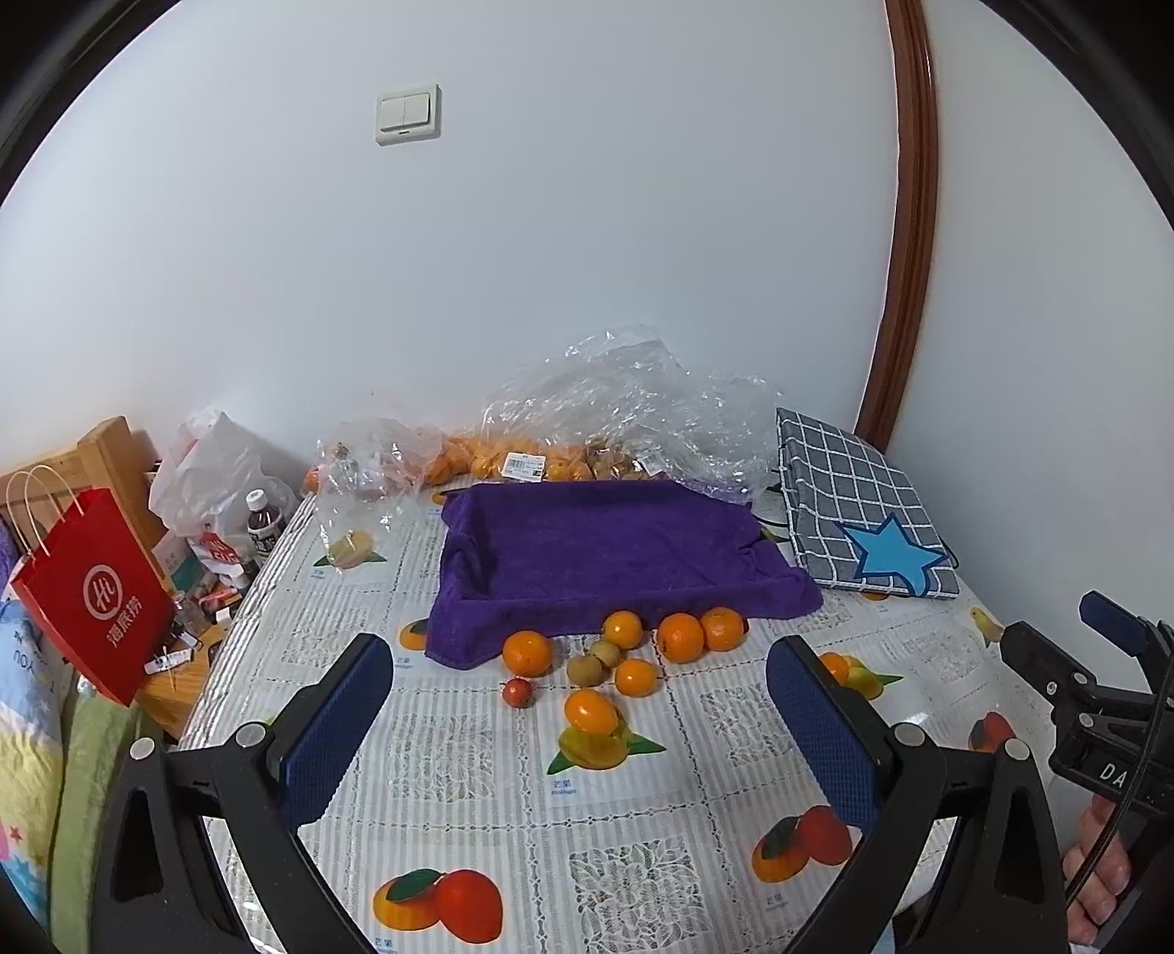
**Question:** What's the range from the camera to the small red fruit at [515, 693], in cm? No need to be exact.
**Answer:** 32

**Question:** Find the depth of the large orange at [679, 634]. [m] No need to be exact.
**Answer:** 0.36

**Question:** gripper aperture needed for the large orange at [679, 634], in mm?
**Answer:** 41

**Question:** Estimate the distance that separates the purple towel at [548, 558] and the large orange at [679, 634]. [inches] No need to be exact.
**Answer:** 7

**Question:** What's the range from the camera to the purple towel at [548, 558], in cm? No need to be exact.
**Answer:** 48

